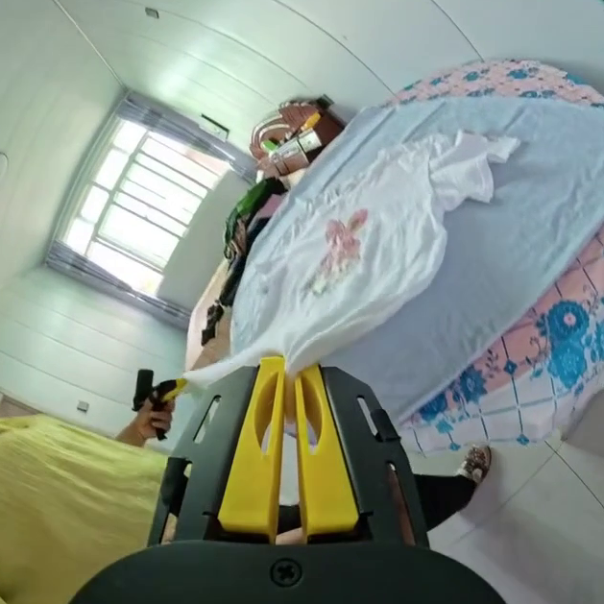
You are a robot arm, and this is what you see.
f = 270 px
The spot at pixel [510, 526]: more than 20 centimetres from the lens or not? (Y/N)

Y

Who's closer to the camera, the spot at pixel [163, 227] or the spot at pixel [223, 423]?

the spot at pixel [223, 423]

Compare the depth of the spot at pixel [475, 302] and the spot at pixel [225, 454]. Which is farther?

the spot at pixel [475, 302]

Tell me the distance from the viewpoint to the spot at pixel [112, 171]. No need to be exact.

278 centimetres

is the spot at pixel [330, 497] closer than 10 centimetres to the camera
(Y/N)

Y

